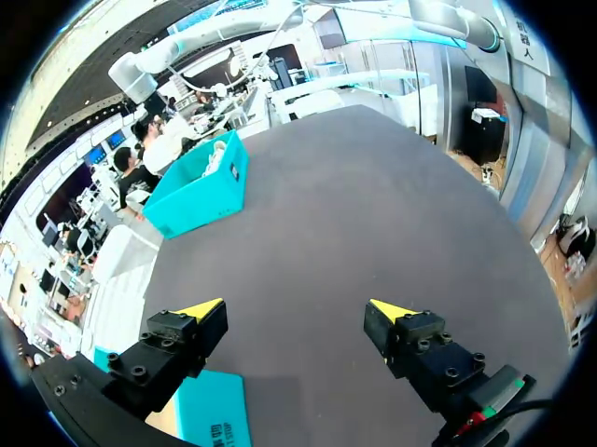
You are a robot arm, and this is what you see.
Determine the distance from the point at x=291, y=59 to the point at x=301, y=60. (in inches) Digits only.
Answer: 14.5
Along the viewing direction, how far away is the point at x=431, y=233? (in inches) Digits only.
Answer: 12.4
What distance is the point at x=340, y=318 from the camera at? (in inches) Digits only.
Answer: 10.8
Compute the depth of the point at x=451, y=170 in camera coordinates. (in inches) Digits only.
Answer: 15.8
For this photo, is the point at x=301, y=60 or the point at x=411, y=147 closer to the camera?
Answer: point at x=411, y=147
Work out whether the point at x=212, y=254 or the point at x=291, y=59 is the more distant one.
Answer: point at x=291, y=59
